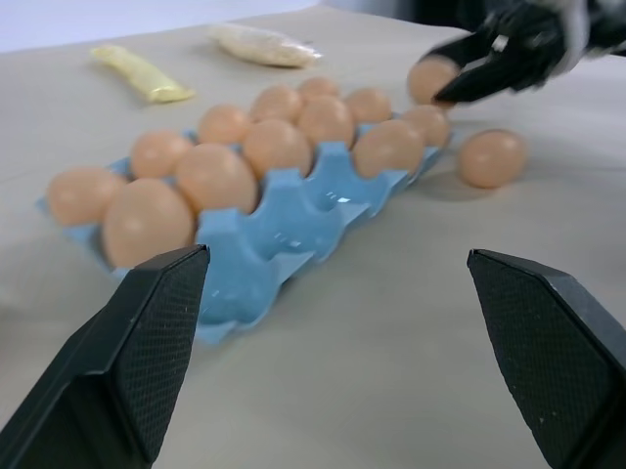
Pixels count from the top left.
Tapping the smooth tan egg at pixel (149, 222) on its right edge sends it which way, away from the centre or toward the centre of the image? Away from the centre.
Suppose a caption reads 'the smooth tan-orange egg at pixel (492, 156) appears on the right side of the smooth tan egg at pixel (149, 222)'. Is the caption in error? No.
If the camera were focused on the smooth tan egg at pixel (149, 222), would switching to the smooth tan-orange egg at pixel (492, 156) mean focusing farther away? Yes.
